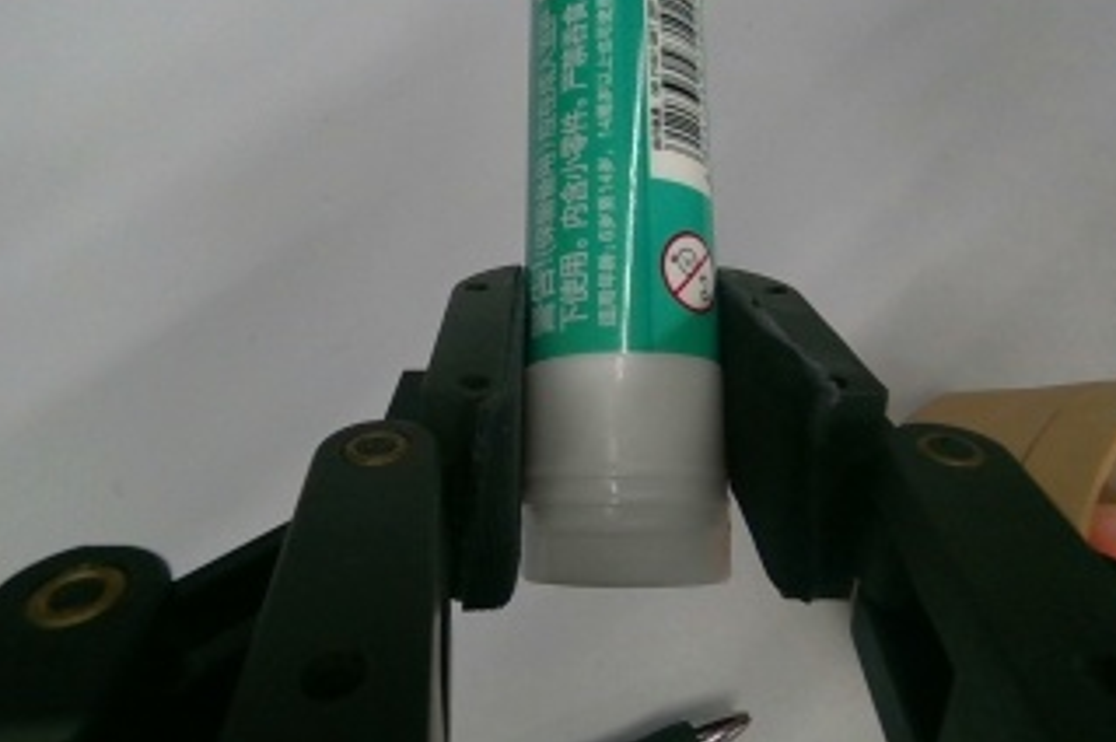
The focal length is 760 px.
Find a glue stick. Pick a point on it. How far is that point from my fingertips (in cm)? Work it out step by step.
Where the fingertips would meet: at (634, 339), depth ~ 11.2 cm
Glue stick: at (624, 474), depth ~ 7.7 cm
Forward = object depth - fingertip depth = 7.7 - 11.2 = -3.5 cm
Right of the fingertips ~ -0.4 cm
Down from the fingertips ~ 1.3 cm
Distance = sqrt(forward**2 + right**2 + down**2) = sqrt((-3.5)**2 + (-0.4)**2 + 1.3**2) = 3.8 cm
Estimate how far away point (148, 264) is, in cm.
18.7
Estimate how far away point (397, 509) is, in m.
0.062
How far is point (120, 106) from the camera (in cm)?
19.1
